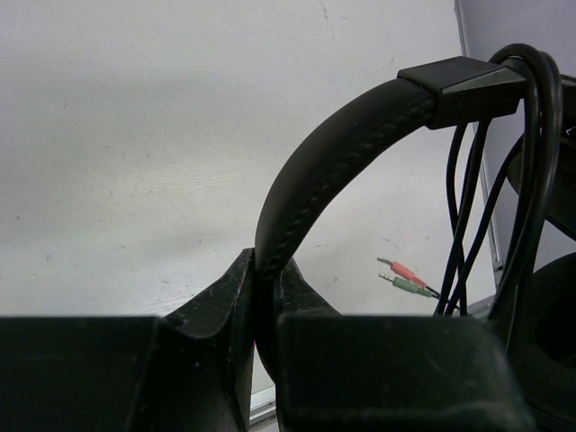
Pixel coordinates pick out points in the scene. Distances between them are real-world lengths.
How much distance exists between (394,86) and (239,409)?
0.300 ft

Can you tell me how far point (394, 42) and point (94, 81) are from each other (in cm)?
42.9

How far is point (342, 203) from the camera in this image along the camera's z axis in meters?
0.485

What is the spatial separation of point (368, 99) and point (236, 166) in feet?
1.089

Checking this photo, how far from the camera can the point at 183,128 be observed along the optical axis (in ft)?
1.292

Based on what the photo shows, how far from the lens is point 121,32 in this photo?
36.8 centimetres

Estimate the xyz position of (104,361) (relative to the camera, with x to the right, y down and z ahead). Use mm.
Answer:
(-16, 13, 31)

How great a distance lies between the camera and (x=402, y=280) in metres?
0.529

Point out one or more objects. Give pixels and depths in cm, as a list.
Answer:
- earcup (550, 335): 14.9 cm
- headband (333, 153): 9.5 cm

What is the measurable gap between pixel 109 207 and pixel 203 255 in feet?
0.362

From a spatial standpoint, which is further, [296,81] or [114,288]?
[296,81]

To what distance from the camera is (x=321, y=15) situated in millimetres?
481

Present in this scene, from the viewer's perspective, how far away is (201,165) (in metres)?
0.401

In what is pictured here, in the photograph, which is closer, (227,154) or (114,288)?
(114,288)

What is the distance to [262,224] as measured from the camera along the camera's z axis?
113mm

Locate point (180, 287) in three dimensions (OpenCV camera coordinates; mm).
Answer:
(-111, 75, 387)

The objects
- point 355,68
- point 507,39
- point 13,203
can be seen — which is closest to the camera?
point 13,203

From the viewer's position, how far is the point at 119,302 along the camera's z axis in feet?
1.179
